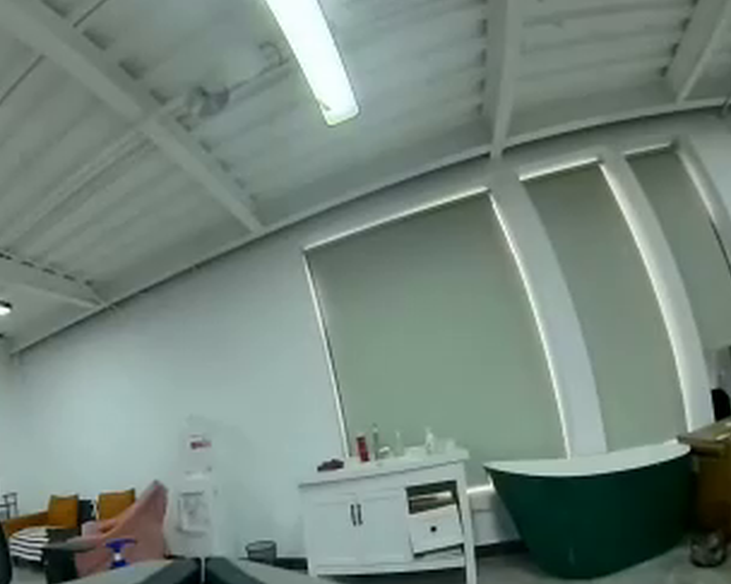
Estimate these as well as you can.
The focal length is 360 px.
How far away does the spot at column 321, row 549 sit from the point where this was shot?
around 178.8 centimetres
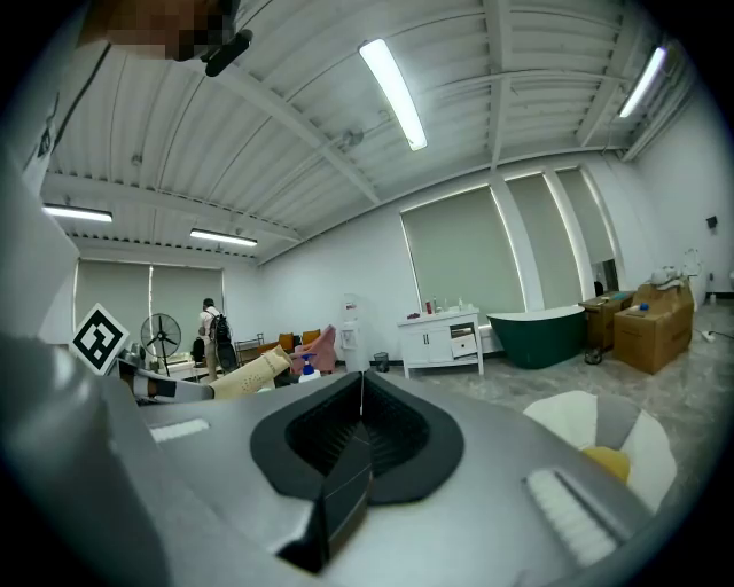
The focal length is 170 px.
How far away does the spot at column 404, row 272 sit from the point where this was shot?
around 262.7 centimetres
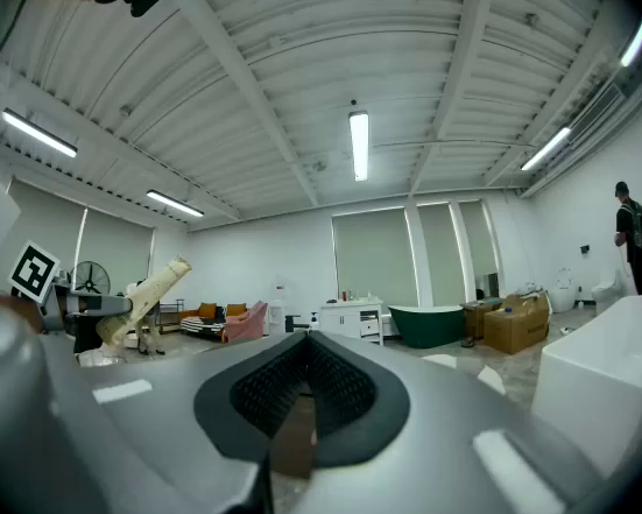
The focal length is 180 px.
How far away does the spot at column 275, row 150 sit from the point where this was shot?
around 199.4 centimetres
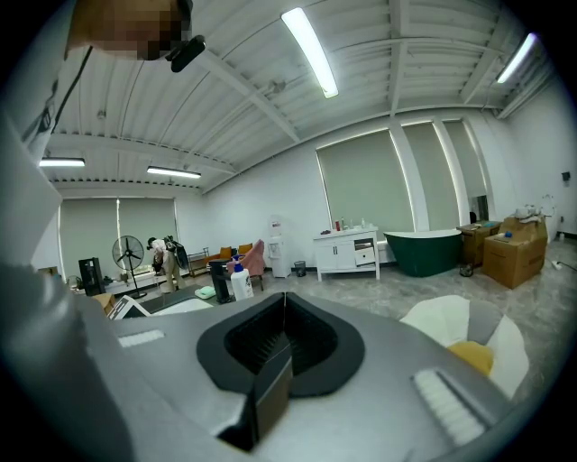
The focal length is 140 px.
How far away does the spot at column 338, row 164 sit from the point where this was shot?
around 235.9 centimetres
